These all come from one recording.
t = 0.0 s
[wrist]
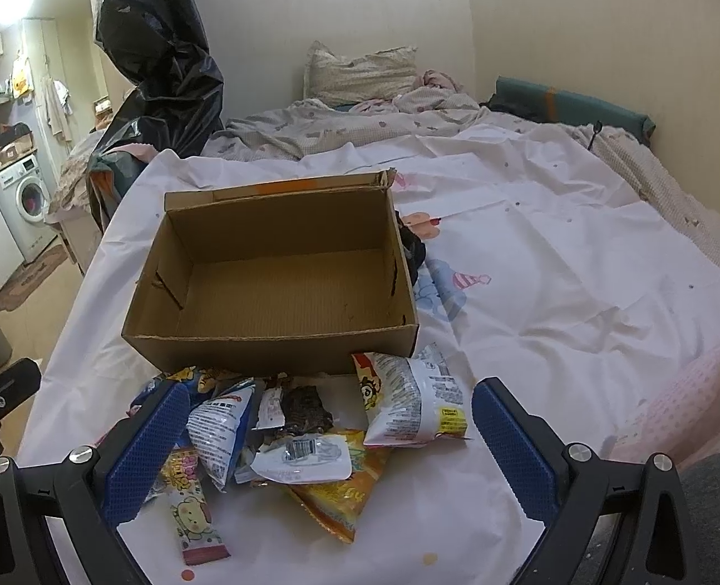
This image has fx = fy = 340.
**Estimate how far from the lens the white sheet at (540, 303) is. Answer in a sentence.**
It's 38.1 cm away.

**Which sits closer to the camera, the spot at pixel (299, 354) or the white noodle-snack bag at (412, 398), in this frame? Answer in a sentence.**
The white noodle-snack bag at (412, 398) sits closer.

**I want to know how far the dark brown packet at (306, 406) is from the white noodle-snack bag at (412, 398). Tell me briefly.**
Somewhere around 9.6 cm.

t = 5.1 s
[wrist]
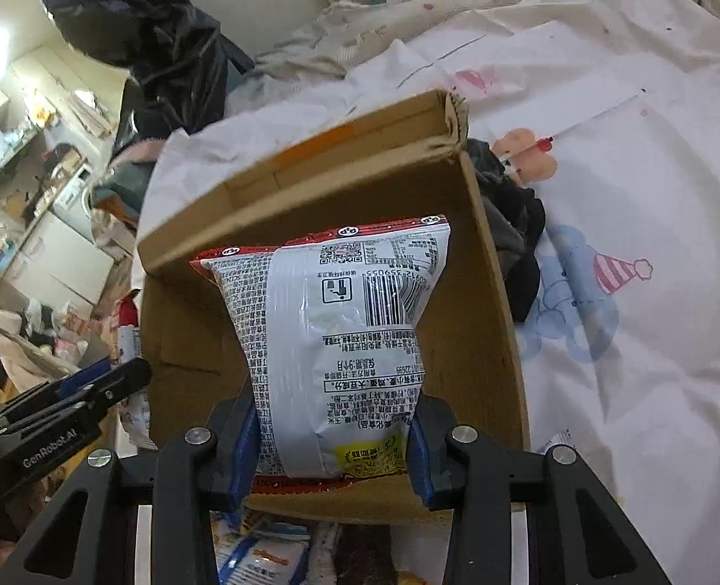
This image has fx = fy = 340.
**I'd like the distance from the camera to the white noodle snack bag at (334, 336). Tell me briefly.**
9.4 cm from the camera.

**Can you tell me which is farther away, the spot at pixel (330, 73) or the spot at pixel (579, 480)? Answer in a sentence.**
The spot at pixel (330, 73) sits farther back.

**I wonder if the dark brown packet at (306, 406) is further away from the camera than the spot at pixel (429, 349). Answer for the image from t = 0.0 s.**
No.

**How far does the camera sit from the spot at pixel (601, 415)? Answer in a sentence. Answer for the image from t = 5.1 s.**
It's roughly 17.4 cm from the lens.

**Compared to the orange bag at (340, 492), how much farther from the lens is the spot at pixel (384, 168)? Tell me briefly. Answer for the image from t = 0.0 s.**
by 59.5 cm

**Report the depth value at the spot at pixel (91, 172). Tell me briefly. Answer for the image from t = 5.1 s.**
Around 212.6 cm.

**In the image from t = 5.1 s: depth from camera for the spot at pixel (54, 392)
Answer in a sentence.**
The camera is 15.1 cm from the spot at pixel (54, 392).

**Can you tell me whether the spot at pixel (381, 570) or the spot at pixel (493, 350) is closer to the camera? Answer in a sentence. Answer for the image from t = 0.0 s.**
Pretty sure it's the spot at pixel (381, 570).

